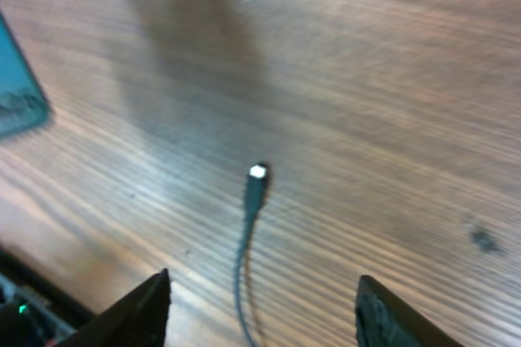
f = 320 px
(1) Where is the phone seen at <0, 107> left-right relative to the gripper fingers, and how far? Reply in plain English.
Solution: The sideways correction needed to align the end effector with the phone seen at <0, 107> is 4 inches left.
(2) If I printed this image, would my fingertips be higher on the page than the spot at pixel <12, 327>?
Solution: Yes.
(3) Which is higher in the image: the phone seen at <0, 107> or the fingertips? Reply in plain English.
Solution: The phone seen at <0, 107> is higher in the image.
